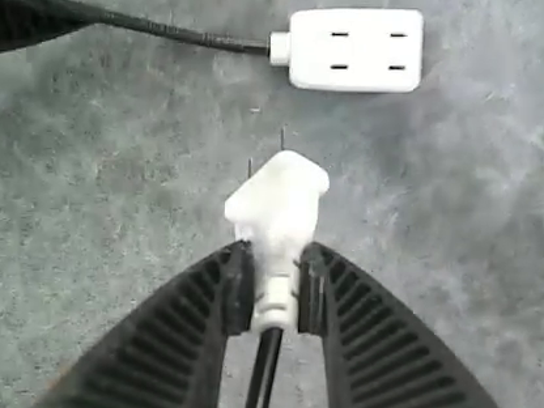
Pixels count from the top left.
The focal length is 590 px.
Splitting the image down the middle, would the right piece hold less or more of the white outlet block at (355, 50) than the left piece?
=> more
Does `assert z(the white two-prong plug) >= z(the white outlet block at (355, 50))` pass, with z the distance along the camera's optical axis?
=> no
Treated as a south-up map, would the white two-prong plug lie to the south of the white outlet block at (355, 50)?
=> no
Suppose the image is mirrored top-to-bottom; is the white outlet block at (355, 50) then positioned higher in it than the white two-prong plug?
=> no
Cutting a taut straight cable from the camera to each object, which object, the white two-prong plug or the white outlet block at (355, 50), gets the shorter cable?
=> the white two-prong plug
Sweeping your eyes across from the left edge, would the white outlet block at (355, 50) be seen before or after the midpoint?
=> after
